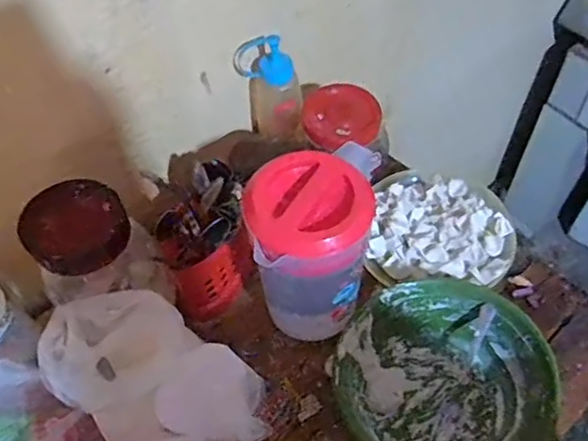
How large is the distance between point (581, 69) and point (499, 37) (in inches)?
8.96

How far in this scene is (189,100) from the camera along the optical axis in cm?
76.8

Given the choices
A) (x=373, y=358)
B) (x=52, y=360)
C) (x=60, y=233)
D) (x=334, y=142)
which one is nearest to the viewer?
(x=52, y=360)

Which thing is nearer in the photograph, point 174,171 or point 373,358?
point 373,358

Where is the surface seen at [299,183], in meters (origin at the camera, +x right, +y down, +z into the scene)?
(0.007, -0.034, 0.567)

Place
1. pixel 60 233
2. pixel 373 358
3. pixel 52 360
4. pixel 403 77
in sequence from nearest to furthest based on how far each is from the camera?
pixel 52 360 → pixel 60 233 → pixel 373 358 → pixel 403 77

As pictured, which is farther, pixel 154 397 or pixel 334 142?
pixel 334 142

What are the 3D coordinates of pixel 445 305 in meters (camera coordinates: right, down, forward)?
(0.187, 0.105, 0.677)

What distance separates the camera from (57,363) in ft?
1.796

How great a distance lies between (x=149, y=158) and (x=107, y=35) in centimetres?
18.7

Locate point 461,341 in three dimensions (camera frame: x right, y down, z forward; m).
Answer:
(0.214, 0.154, 0.692)

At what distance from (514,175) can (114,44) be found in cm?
133.9

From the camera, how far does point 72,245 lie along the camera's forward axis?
0.608 meters

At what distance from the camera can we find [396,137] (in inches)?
67.76

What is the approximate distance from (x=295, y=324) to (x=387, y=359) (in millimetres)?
129

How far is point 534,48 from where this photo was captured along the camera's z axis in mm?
1454

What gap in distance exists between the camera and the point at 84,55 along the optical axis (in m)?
0.633

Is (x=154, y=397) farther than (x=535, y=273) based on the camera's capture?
No

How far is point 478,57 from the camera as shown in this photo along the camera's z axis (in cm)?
153.1

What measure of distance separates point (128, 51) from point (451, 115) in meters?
1.179

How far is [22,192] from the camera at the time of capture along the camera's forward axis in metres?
0.676

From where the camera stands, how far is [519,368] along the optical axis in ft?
2.093

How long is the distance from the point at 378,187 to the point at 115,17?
15.11 inches
